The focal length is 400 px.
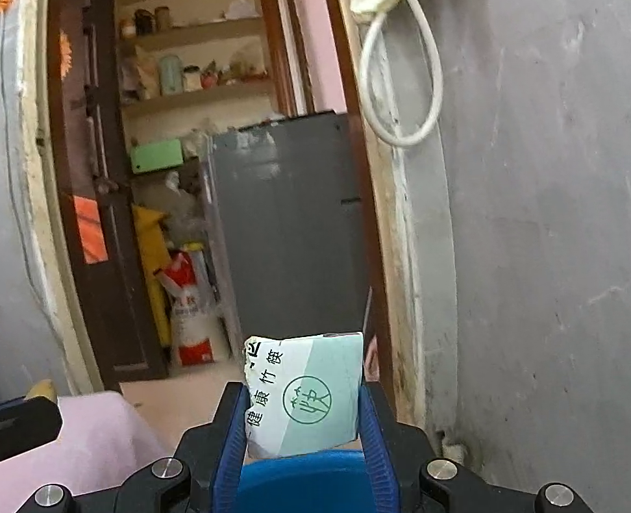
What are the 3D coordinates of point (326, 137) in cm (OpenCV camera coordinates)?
(3.5, -35.2, 115.3)

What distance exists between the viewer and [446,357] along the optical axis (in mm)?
877

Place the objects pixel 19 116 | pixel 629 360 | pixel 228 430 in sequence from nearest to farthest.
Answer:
pixel 228 430 → pixel 629 360 → pixel 19 116

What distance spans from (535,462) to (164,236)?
5.238ft

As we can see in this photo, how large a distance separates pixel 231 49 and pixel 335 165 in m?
1.25

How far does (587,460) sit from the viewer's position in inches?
18.31

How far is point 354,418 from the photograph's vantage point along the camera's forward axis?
112mm

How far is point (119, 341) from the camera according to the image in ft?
4.77

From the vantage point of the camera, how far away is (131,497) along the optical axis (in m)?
0.06

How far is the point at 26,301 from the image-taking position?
649mm

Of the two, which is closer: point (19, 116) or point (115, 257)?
point (19, 116)

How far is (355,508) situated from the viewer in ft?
1.07

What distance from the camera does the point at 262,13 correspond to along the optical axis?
184.8 centimetres

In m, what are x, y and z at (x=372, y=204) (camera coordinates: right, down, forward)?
(0.127, -0.116, 0.874)

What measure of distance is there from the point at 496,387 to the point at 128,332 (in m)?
1.34

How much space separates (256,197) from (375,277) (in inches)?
16.20

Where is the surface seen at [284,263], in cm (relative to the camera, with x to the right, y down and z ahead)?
(-9.0, 2.1, 115.0)

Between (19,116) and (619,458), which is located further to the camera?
(19,116)

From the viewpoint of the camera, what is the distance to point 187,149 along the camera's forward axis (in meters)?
1.79

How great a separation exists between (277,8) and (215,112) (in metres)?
0.66

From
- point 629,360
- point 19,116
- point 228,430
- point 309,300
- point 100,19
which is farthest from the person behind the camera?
point 100,19

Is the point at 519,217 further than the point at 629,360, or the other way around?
the point at 519,217

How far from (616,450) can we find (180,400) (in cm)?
133.6
